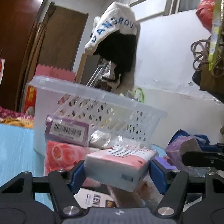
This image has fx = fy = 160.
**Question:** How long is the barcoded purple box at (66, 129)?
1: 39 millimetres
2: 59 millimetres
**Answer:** 2

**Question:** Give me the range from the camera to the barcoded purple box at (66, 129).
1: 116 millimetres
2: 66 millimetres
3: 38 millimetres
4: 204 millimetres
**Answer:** 4

